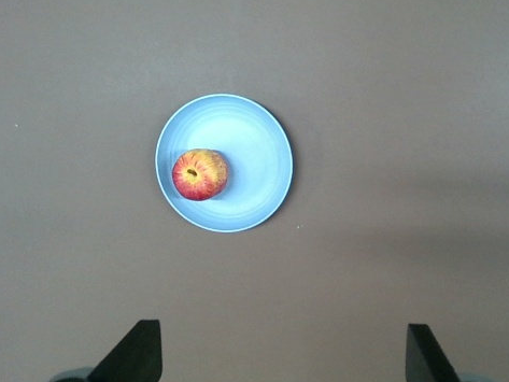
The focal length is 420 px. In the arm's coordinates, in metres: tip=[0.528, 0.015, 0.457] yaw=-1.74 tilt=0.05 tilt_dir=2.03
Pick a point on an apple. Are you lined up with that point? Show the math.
Apple: pixel (201, 169)
Spot straight below the gripper: (318, 194)
Error right in the picture ≈ -0.154 m
Error up in the picture ≈ 0.045 m
Picture right, in the arm's axes = (cos(yaw), sin(yaw)) = (cos(-1.74), sin(-1.74)) = (-0.168, -0.986)
Picture up, in the arm's axes = (-sin(yaw), cos(yaw)) = (0.986, -0.168)
Move = error right * picture right + error up * picture up = -0.154 * (-0.168, -0.986) + 0.045 * (0.986, -0.168) = (0.070, 0.144) m
Goal = tip + move = (0.528, 0.015) + (0.070, 0.144) = (0.598, 0.159) m
Distance to move = sqrt(0.070^2 + 0.144^2) = 0.160 m
Lined up (within 0.02 m)? 0.160 >= 0.02, so no
